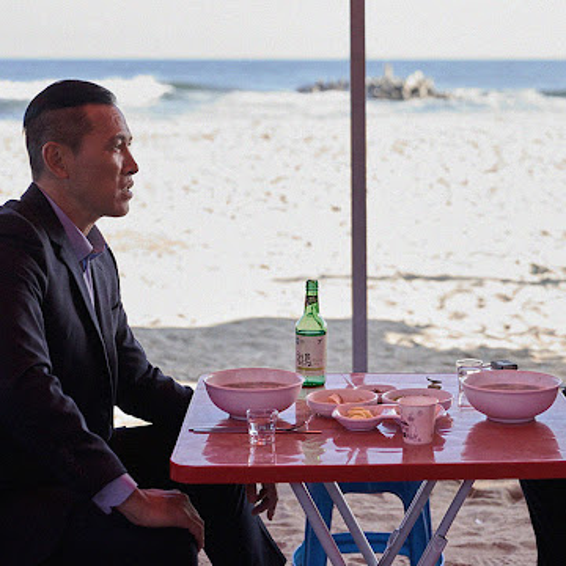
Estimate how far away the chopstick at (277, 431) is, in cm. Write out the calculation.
Edges: (189, 429), (321, 431)
Real size ~ 25.4 cm
Size in the image = sqrt((321 - 189)**2 + (431 - 429)**2) = 132 px
Focal length ~ 1110 px
Distance = focal length * real size / size in the image = 1110 * 25.4 / 132 = 213.6 cm
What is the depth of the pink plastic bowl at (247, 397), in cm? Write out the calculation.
Edges: (204, 388), (302, 388)
Real size ~ 19.3 cm
Size in the image = 302 - 204 = 98 px
Distance = focal length * real size / size in the image = 1110 * 19.3 / 98 = 218.6 cm
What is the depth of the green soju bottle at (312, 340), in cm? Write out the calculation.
Edges: (310, 279), (310, 388)
Real size ~ 24.7 cm
Size in the image = 388 - 279 = 109 px
Distance = focal length * real size / size in the image = 1110 * 24.7 / 109 = 251.5 cm
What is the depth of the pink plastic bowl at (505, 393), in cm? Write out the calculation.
Edges: (462, 390), (560, 390)
Real size ~ 19.4 cm
Size in the image = 560 - 462 = 98 px
Distance = focal length * real size / size in the image = 1110 * 19.4 / 98 = 219.7 cm
